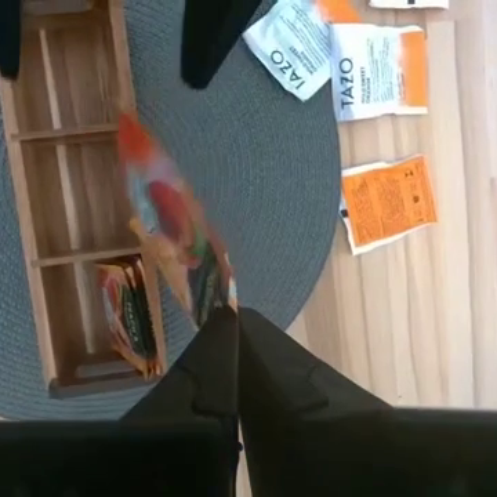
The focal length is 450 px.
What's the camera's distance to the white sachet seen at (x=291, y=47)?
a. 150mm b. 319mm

b.

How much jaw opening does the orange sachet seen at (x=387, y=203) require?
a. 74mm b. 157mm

a.

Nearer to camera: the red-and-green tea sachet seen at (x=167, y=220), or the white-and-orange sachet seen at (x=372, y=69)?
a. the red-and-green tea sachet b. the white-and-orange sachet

a.

